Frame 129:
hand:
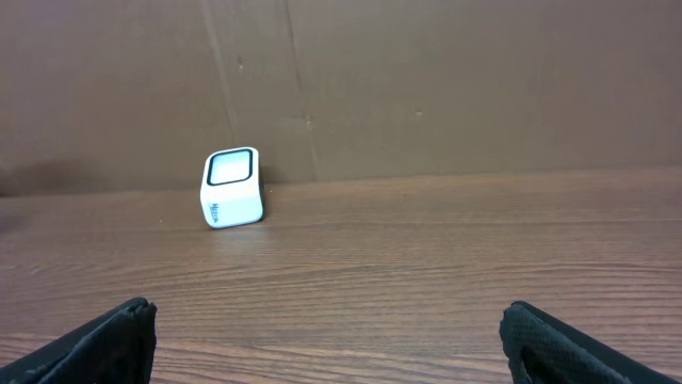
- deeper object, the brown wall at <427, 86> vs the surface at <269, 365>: The brown wall at <427, 86>.
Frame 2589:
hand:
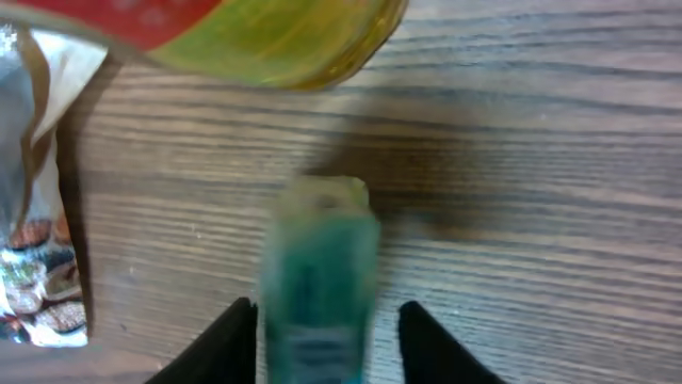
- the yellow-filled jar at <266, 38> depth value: 0.063 meters.
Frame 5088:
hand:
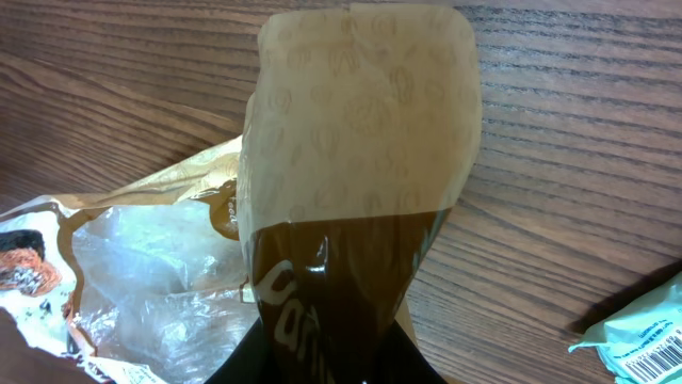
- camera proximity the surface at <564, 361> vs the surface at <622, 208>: The surface at <622, 208>.
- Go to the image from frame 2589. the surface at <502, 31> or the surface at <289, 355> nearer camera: The surface at <289, 355>.
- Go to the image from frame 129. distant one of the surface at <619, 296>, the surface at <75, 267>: The surface at <75, 267>.
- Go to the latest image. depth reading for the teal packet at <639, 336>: 0.149 meters.
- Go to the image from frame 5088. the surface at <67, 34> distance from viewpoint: 0.195 meters.
